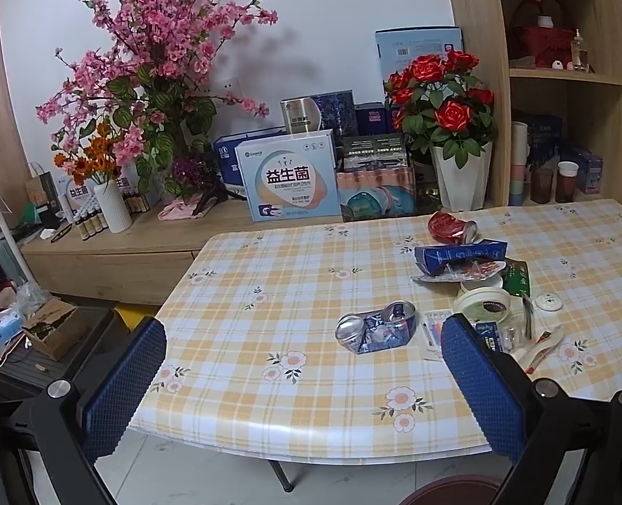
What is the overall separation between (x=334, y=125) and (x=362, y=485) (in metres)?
0.997

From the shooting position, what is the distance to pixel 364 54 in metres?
0.961

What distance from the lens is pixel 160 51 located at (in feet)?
2.699

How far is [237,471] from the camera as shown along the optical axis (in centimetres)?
78.1

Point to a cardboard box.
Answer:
(52, 331)

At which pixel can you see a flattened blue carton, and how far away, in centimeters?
(460, 254), 51.0 centimeters

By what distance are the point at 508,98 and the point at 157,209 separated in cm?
127.7

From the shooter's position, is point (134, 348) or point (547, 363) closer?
point (134, 348)

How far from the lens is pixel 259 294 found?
2.163 ft

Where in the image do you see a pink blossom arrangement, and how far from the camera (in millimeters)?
(159, 58), 833 millimeters

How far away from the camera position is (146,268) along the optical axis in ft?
3.462

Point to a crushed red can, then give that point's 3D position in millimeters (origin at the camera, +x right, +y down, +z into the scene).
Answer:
(451, 227), at (307, -50, 694)

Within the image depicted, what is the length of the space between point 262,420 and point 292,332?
0.174 metres

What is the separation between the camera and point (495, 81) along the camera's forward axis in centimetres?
66.7

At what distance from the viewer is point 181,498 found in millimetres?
701

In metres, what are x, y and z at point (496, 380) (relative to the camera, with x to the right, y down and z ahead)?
(0.050, 0.036, 0.078)

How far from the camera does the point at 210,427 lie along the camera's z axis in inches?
16.44

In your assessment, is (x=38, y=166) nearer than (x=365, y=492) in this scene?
No

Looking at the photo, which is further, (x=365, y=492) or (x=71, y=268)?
(x=71, y=268)

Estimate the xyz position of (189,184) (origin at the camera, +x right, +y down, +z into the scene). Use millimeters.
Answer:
(-435, -239, 1148)

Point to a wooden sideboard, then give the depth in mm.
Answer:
[126,240], 1094 mm

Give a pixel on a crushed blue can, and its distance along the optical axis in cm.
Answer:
[377,328], 51.5 cm

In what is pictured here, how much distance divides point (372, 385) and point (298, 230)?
1.641 feet
